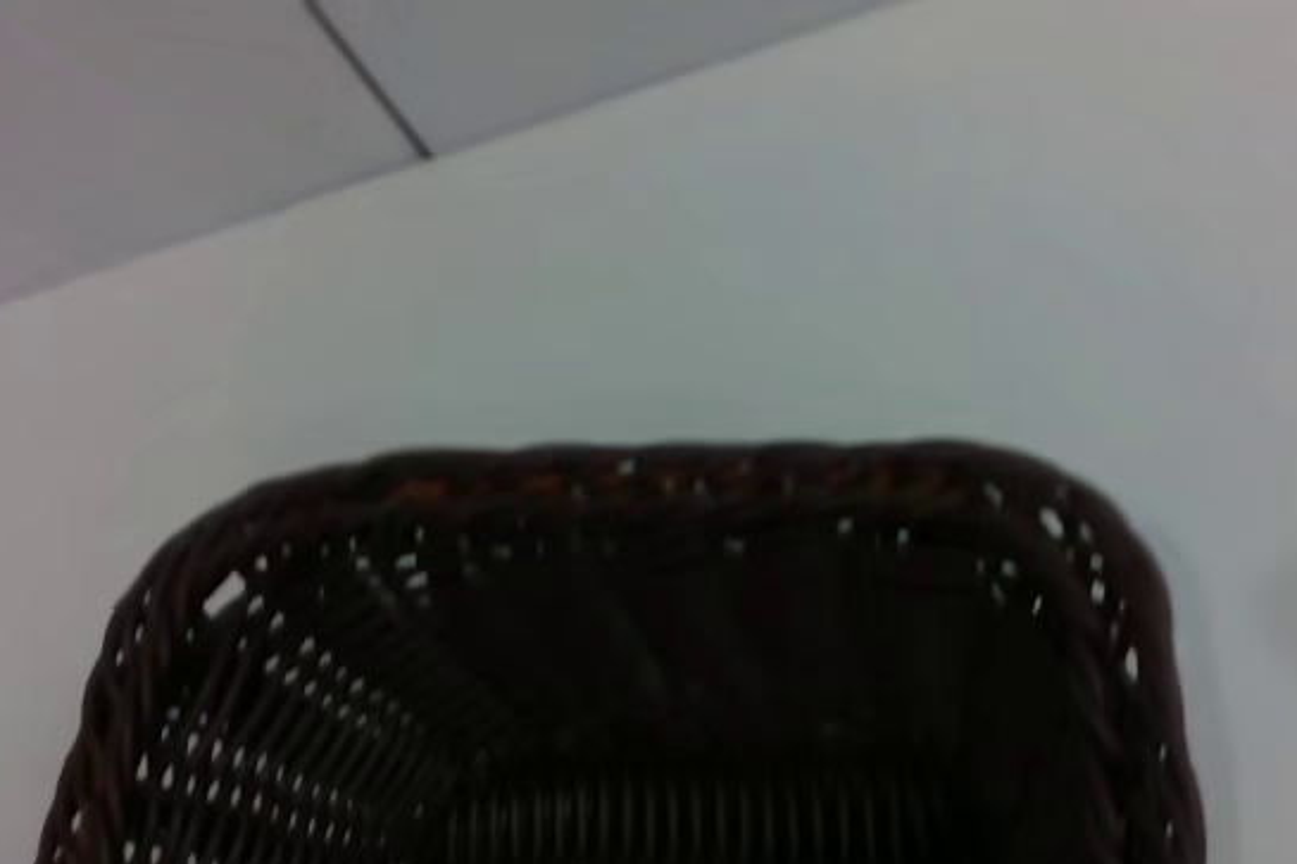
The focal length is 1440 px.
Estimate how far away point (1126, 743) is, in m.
0.23
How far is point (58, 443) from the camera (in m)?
0.47
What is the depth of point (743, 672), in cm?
33.0
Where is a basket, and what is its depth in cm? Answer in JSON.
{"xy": [624, 786], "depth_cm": 35.8}
